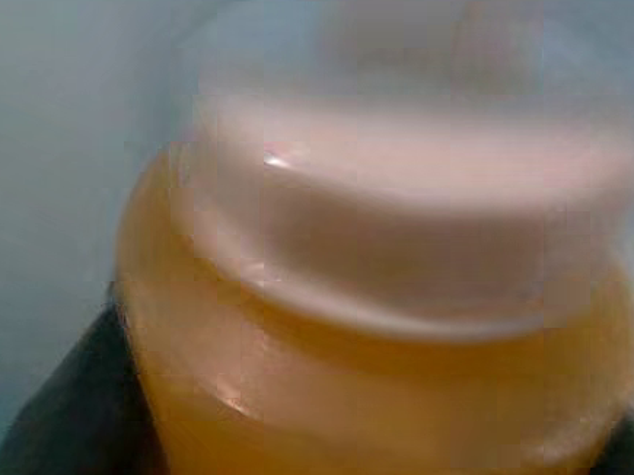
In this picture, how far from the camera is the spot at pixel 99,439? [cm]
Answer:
Maybe 5.4 cm.
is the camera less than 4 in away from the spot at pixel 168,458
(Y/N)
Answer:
Y.
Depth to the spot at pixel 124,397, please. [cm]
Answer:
Roughly 5.8 cm.
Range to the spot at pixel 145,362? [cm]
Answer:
The spot at pixel 145,362 sits about 6.1 cm away.
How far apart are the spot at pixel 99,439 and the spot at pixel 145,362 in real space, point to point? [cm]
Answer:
Roughly 0.9 cm in a straight line.
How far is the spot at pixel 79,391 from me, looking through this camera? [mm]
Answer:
57 mm or so.
